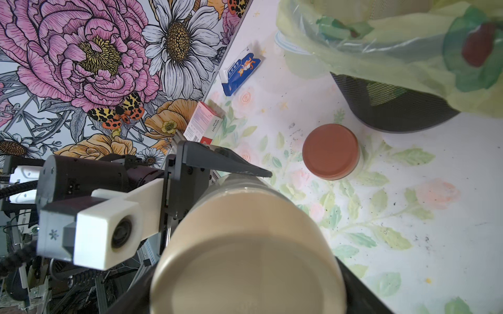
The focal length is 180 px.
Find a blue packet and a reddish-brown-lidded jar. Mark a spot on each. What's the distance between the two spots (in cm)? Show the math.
Blue packet: pixel (239, 70), depth ≈ 51.5 cm
Reddish-brown-lidded jar: pixel (330, 151), depth ≈ 27.1 cm
Gap across the image ≈ 28.0 cm
Depth gap = 51.5 - 27.1 = 24.4 cm
Total distance = √(gap across the image² + depth gap²) = √(28.0² + 24.4²) = 37.1 cm
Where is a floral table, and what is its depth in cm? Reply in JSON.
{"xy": [435, 217], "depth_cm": 27.9}
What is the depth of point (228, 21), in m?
0.61
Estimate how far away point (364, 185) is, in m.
0.34
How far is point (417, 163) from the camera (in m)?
0.30
